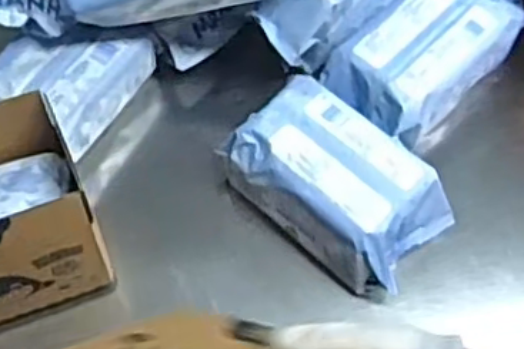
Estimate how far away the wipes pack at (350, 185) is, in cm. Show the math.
Edge pixels: (254, 112), (413, 249)
Actual span ≈ 18.8 cm
Apparent span = √((413 − 254)² + (249 − 112)²) = 210 px
Focal length ≈ 830 px
Distance from the camera = focal length × actual span / apparent span = 830 × 18.8 / 210 = 74.3 cm
